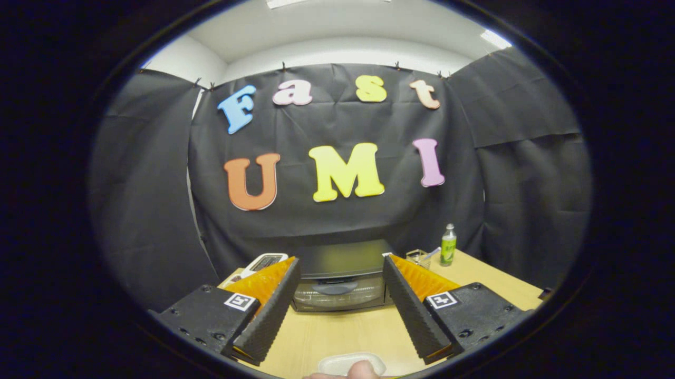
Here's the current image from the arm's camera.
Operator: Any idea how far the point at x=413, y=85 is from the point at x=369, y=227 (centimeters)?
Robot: Estimated: 109.7 centimeters.
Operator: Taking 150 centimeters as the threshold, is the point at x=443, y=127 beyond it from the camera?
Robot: no
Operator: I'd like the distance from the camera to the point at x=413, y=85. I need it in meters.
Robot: 0.854 meters from the camera.
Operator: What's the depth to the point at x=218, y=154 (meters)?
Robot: 0.710 meters from the camera.
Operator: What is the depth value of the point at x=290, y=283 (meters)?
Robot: Roughly 0.106 meters from the viewpoint.
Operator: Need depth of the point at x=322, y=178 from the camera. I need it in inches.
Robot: Approximately 31.4 inches.
